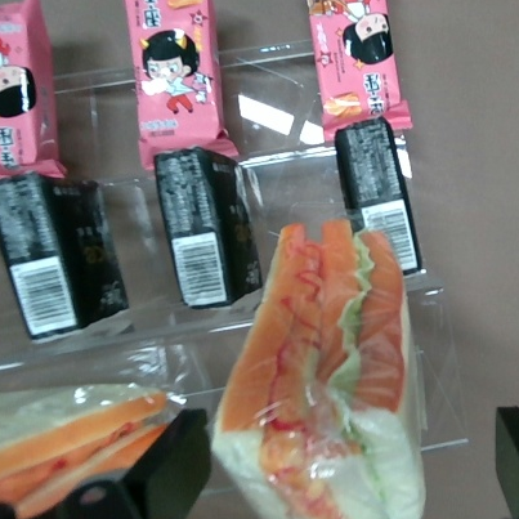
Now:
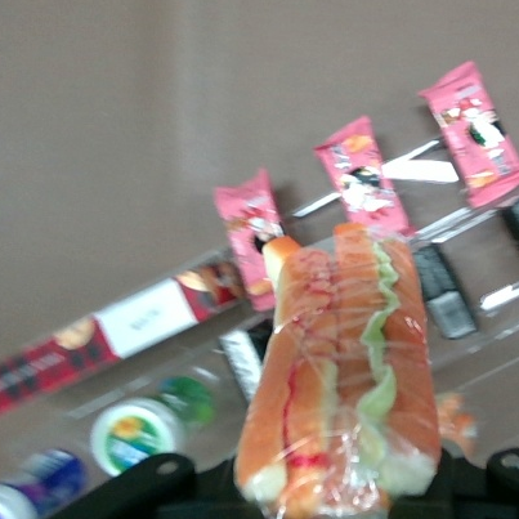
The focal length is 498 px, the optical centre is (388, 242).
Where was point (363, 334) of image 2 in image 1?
moved
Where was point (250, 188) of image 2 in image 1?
[4, 9]
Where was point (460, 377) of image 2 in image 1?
hidden
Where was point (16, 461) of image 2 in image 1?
out of view
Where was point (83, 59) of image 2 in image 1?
out of view
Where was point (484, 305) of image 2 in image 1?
hidden
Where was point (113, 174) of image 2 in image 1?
out of view
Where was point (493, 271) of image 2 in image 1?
hidden
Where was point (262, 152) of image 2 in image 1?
out of view
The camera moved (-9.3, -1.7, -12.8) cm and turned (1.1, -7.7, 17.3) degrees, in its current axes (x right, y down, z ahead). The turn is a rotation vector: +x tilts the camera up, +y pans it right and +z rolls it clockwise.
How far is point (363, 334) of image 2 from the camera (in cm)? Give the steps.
In image 1: it moved, so can't triangulate
Estimated depth ≈ 12.6 cm
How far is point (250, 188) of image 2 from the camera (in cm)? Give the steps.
In image 1: (4, 9)
Lens distortion: small
Without the rotation = (4, 9) rotated by (-1.1, 7.7, -17.3) degrees = (59, 144)
Parallax in x = 59 − 250 = -191 px
Pixels from centre = 59 − 388 = -329 px
Depth = (focal length × move right − pixels from centre × move ahead) ÷ parallax = (498 × (-9.3) − (-329) × (-12.8)) ÷ (-191) = (-4631.4 − 4211.2) ÷ (-191) = -8842.6 ÷ (-191) = 46.3 cm
